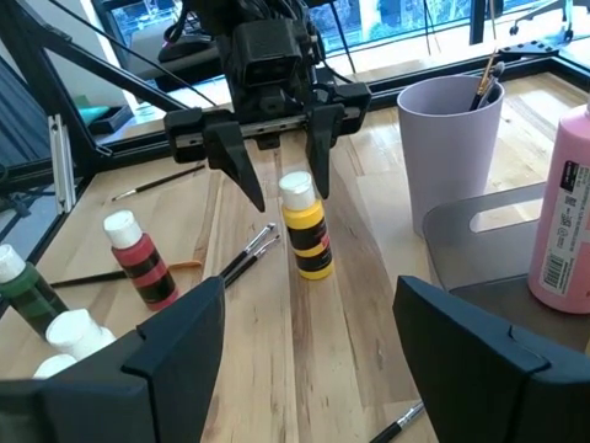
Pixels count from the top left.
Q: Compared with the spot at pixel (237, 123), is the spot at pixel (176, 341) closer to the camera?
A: Yes
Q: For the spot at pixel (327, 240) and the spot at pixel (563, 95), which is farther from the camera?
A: It would be the spot at pixel (563, 95).
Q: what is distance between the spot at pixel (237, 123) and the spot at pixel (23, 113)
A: About 3.031 meters.
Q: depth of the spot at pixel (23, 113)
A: Looks like 2.653 meters.
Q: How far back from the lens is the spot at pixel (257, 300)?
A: I'd estimate 0.354 meters.
